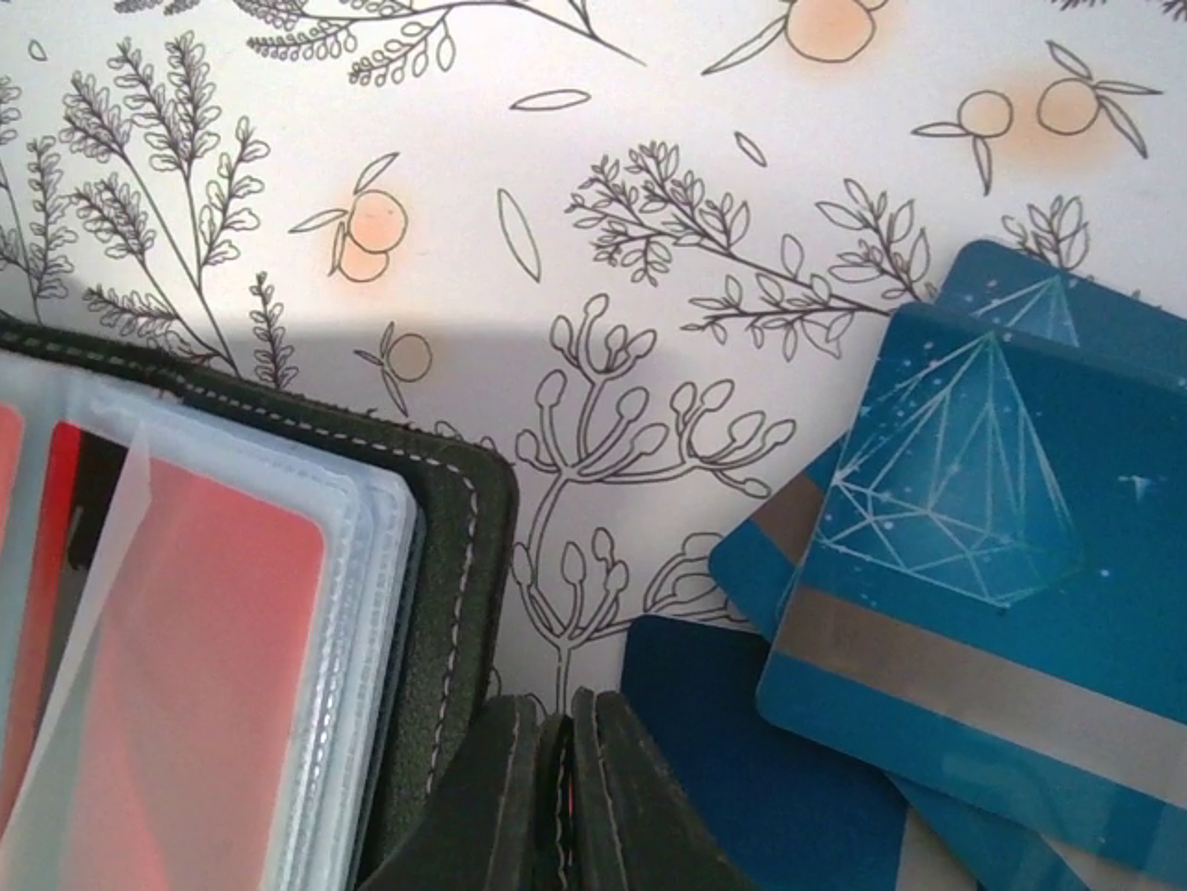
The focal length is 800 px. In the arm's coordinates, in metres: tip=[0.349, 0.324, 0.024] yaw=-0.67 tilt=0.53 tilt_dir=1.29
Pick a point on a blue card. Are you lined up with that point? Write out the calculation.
Blue card: at (1058, 630)
Where the gripper would land: (589, 706)
Offset right in the image ≈ 0.056 m
Offset up in the image ≈ 0.013 m
Image right, in the arm's axes = (cos(yaw), sin(yaw)) = (cos(-0.67), sin(-0.67)) = (0.784, -0.621)
Image up, in the arm's axes = (-sin(yaw), cos(yaw)) = (0.621, 0.784)
Move = offset right × image right + offset up × image up = 0.056 × (0.784, -0.621) + 0.013 × (0.621, 0.784) = (0.052, -0.025) m
New position = tip + move = (0.349, 0.324) + (0.052, -0.025) = (0.401, 0.299) m
Length of the move = √(0.052² + (-0.025)²) = 0.058 m
Lined up (within 0.02 m)? 0.058 ≥ 0.02, so no
